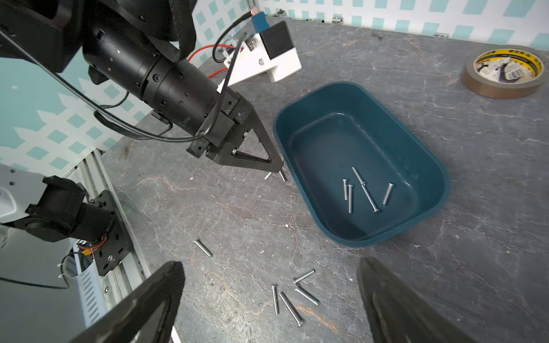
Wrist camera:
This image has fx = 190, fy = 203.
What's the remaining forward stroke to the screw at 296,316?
approximately 8 cm
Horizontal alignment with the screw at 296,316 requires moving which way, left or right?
right
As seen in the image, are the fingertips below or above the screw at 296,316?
above
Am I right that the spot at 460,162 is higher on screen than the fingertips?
yes
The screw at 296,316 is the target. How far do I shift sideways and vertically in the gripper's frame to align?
right by 3 cm; down by 19 cm
